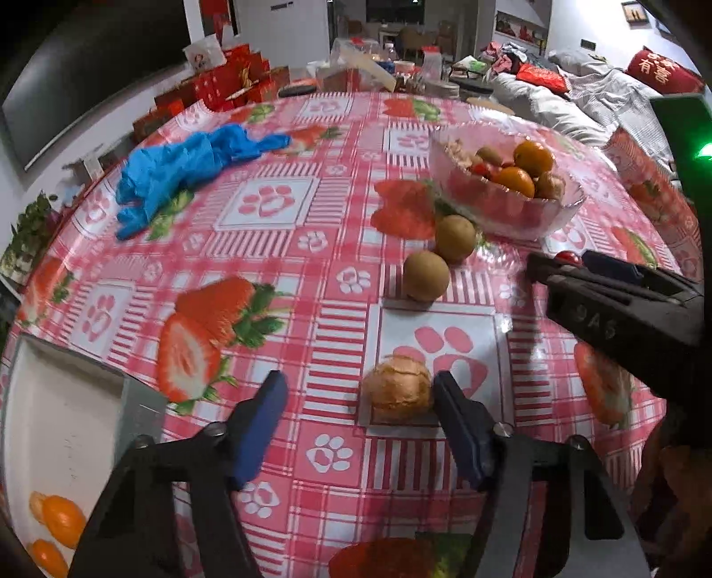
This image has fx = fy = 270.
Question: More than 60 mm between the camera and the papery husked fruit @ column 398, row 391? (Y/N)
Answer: Y

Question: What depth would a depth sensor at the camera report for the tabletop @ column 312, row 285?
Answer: 158 mm

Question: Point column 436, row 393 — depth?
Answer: 105 mm

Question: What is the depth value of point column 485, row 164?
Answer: 165 mm

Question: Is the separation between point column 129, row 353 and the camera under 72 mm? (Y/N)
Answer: N

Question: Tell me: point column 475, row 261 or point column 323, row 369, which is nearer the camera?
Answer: point column 323, row 369

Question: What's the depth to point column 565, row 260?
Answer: 137 mm

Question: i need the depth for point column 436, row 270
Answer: 135 mm

